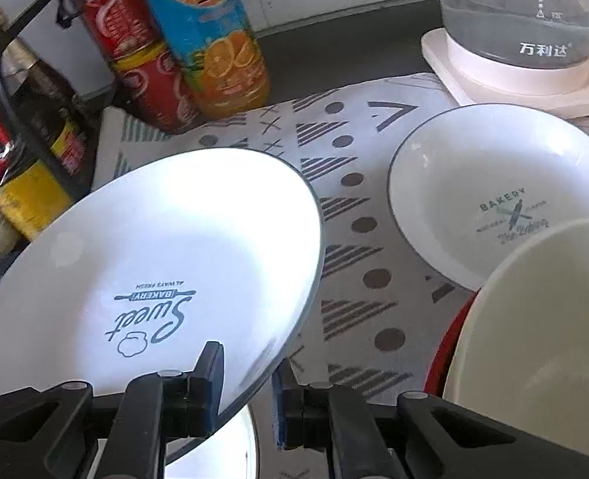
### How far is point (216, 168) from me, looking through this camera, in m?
0.214 meters

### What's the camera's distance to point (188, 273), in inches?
7.9 inches

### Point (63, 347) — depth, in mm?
190 millimeters

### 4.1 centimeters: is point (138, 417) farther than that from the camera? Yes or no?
yes

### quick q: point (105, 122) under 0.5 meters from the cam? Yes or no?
yes

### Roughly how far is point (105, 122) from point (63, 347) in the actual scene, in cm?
24.1 centimeters

